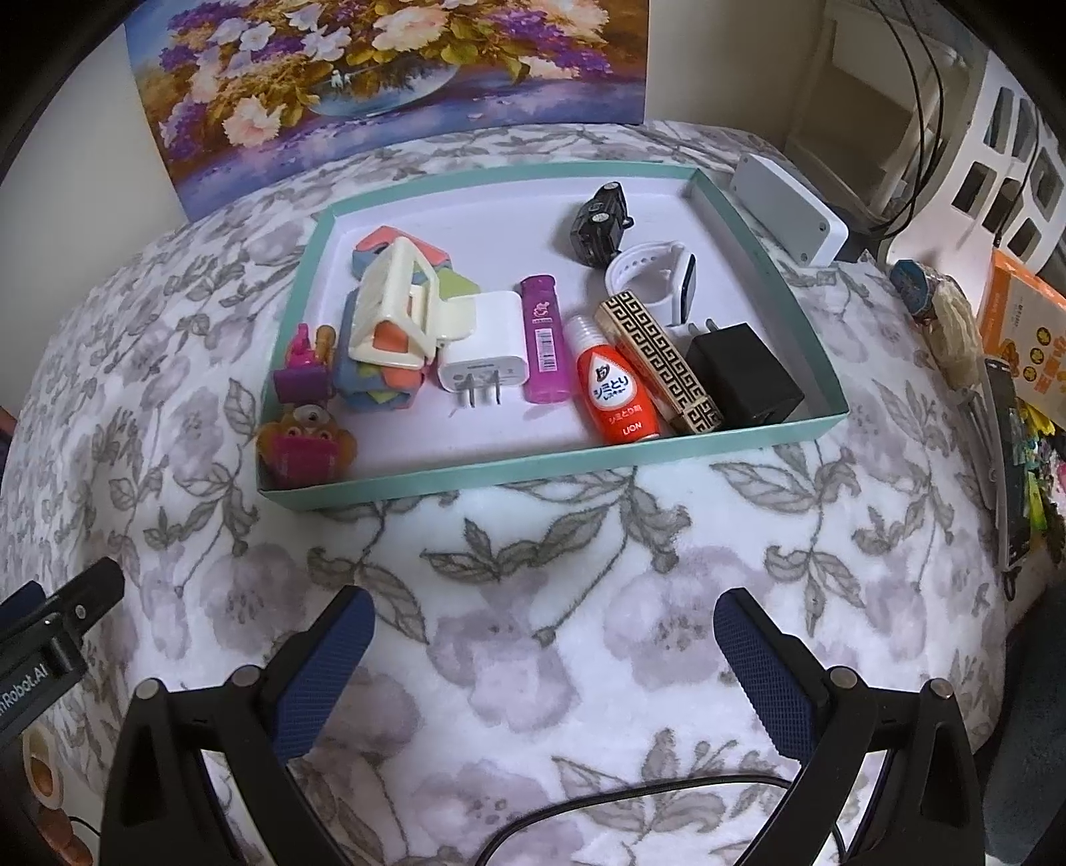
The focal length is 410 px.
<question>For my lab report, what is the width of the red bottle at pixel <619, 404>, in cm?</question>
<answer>2.7 cm.</answer>
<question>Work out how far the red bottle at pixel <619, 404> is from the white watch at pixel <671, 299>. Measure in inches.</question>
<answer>2.7 in.</answer>
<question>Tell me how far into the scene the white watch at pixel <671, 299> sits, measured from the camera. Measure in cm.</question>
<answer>19.1 cm.</answer>
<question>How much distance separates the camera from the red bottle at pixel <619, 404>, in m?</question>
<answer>0.176 m.</answer>
